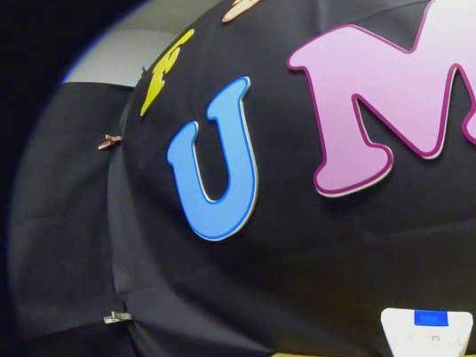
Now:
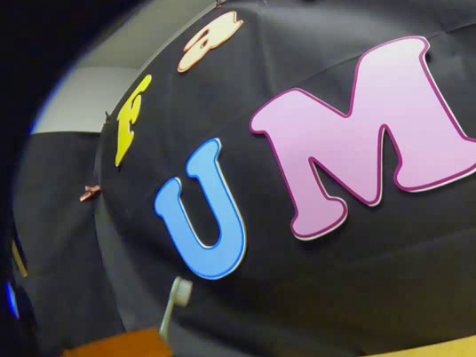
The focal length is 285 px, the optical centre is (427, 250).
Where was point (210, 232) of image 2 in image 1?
[219, 183]
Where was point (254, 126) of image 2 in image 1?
[292, 62]
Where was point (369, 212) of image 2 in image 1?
[423, 167]
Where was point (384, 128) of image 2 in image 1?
[455, 67]
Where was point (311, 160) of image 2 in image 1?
[355, 97]
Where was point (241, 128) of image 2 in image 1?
[278, 65]
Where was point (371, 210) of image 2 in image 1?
[426, 165]
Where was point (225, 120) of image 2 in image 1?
[261, 60]
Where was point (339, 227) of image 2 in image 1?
[378, 183]
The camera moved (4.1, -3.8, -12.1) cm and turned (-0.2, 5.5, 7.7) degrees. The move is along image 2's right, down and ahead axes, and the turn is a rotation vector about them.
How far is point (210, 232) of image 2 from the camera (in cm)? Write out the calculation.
Match in image 1: (219, 183)
Lens distortion: too large to triangulate
Estimated depth ≈ 49.2 cm
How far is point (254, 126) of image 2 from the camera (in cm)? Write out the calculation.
Match in image 1: (292, 62)
Lens distortion: too large to triangulate
Estimated depth ≈ 41.4 cm
